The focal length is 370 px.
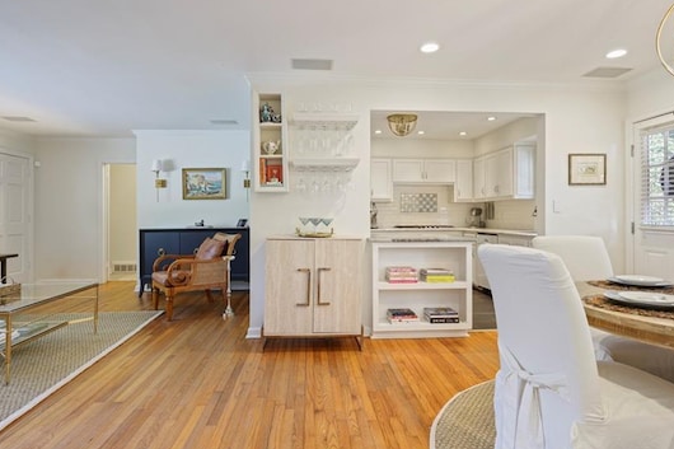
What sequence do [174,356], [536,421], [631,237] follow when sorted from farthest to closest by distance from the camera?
[631,237], [174,356], [536,421]

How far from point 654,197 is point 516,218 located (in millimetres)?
1973

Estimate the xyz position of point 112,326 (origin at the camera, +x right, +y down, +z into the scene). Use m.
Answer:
(-2.24, 1.01, 3.71)

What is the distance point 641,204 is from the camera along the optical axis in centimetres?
344

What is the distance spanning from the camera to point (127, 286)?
5.80 metres

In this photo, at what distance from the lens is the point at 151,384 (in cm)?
249

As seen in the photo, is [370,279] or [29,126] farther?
[29,126]

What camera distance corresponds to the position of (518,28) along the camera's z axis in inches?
96.7

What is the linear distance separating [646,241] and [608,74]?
1.56m

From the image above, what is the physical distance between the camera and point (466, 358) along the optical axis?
2962mm

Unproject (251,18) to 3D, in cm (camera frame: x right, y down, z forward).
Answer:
(-56, -134, 233)

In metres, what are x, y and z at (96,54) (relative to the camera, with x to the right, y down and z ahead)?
(-1.90, -1.35, 2.84)

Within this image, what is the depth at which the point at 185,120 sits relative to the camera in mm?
4945

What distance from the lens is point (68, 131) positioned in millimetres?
5544

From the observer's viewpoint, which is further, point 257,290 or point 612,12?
point 257,290

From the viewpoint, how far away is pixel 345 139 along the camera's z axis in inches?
134

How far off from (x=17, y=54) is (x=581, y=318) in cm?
401

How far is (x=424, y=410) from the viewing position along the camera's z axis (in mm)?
2165

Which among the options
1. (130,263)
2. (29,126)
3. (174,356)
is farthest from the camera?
(130,263)

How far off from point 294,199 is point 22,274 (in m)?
5.13

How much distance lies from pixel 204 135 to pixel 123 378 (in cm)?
395

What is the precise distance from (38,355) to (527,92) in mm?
4820
